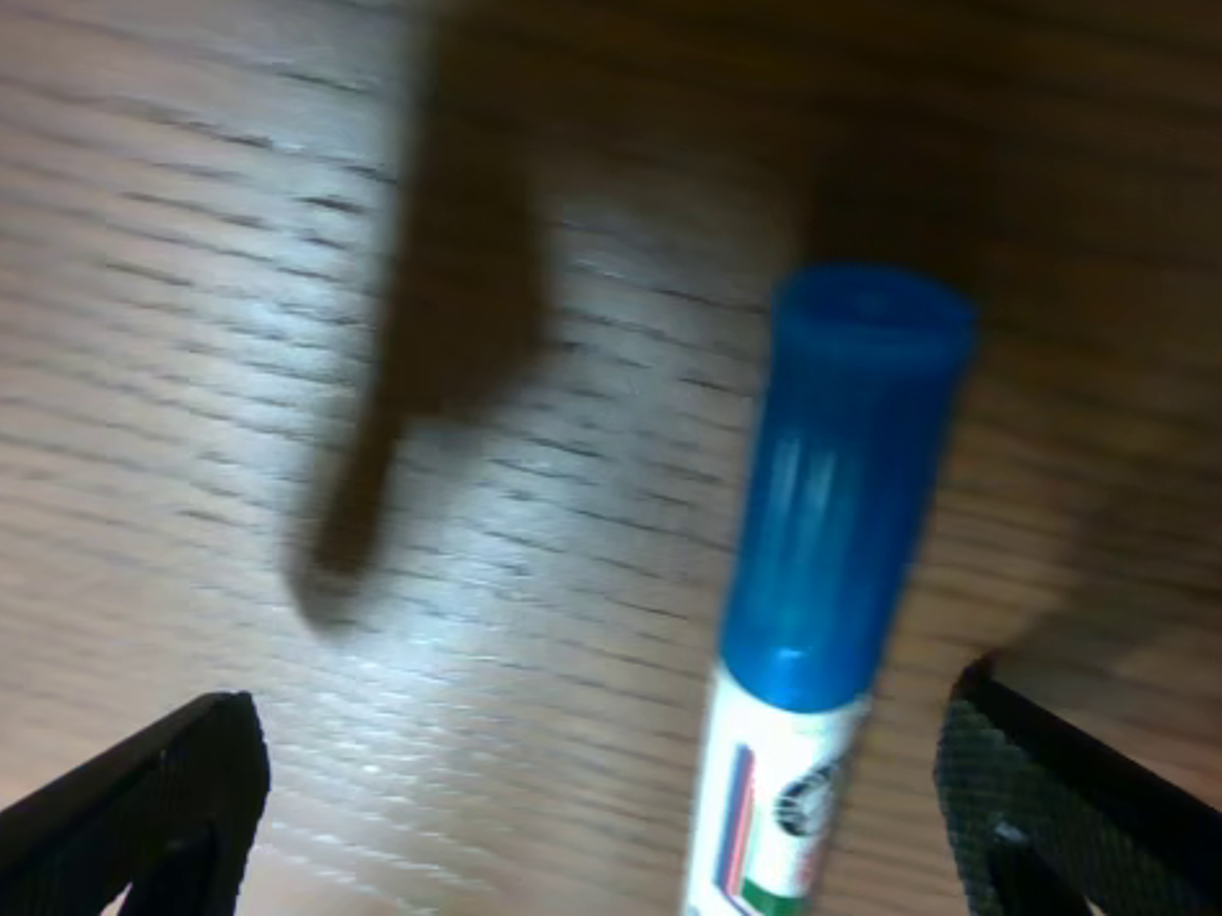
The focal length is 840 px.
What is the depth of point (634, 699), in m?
0.104
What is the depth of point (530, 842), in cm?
12.7
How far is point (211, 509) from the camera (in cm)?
9.6
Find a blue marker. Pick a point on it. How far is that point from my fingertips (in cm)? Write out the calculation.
Where the fingertips would meet: at (594, 754), depth ≈ 9.5 cm
Blue marker: at (873, 328), depth ≈ 5.8 cm
Ahead = object depth - fingertip depth = 5.8 - 9.5 = -3.7 cm
Right of the fingertips ≈ 1.9 cm
Down from the fingertips ≈ -4.3 cm
Distance = √(ahead² + right² + down²) = √((-3.7)² + 1.9² + (-4.3)²) = 6.0 cm
